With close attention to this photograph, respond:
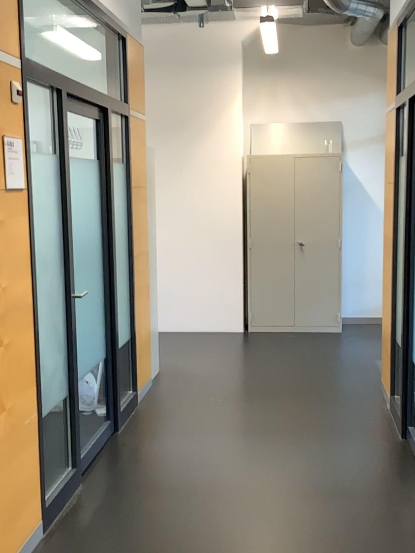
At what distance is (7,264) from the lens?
3267 mm

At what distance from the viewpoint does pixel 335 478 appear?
431 centimetres

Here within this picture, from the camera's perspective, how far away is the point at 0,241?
3184 millimetres

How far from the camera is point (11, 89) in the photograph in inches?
130

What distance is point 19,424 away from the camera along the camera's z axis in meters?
3.35

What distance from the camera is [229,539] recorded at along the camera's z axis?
141 inches

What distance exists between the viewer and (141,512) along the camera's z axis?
12.8ft

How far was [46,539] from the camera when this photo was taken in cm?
361
